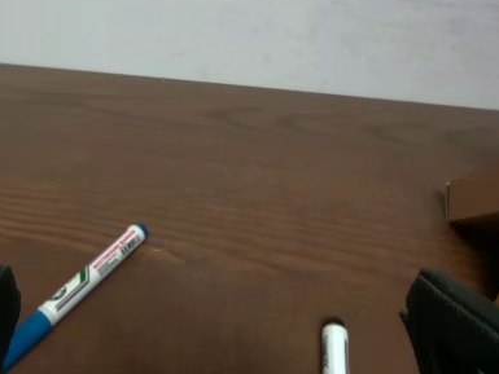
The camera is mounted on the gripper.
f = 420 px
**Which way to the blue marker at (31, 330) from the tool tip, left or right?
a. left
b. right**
a. left

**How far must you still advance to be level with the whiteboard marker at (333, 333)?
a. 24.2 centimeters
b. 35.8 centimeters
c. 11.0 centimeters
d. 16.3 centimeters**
c. 11.0 centimeters

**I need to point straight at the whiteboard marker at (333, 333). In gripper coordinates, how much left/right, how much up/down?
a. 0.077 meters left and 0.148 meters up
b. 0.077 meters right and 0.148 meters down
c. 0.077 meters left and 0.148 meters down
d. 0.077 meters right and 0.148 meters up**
b. 0.077 meters right and 0.148 meters down

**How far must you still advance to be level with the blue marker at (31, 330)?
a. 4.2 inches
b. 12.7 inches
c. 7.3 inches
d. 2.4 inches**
a. 4.2 inches

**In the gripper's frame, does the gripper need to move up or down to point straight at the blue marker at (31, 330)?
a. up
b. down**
b. down

